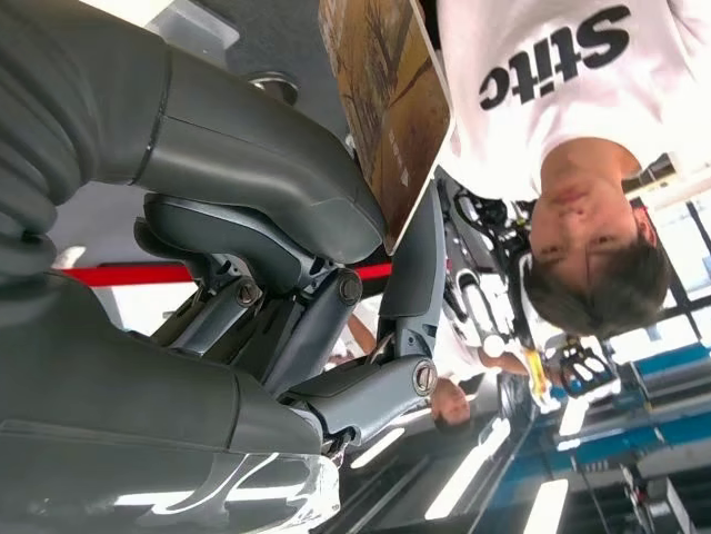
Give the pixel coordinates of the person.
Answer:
[553, 99]

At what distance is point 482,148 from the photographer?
88.0cm

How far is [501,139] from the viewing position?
85.0cm

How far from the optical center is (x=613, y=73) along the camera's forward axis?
2.395 ft

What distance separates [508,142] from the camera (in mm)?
846

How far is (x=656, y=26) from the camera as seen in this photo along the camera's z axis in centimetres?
69.0

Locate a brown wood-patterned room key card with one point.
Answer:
[384,106]

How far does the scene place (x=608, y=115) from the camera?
0.743 metres

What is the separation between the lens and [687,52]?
0.687 m
